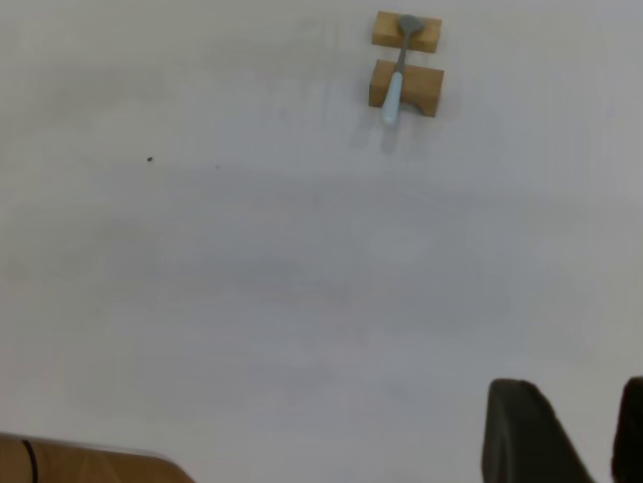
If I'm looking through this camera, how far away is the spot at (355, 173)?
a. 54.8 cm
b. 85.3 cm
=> a.
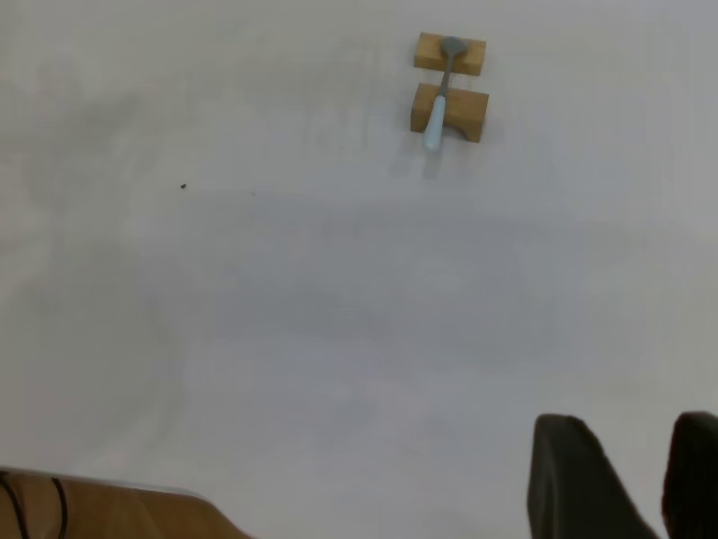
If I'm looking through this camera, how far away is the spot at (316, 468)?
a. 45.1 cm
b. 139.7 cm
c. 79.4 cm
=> a.
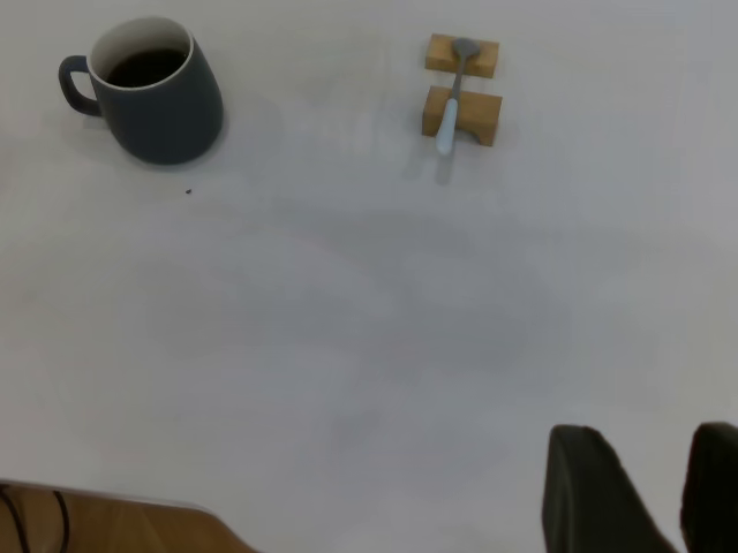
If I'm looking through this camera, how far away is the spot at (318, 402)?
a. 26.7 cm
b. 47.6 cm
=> b.
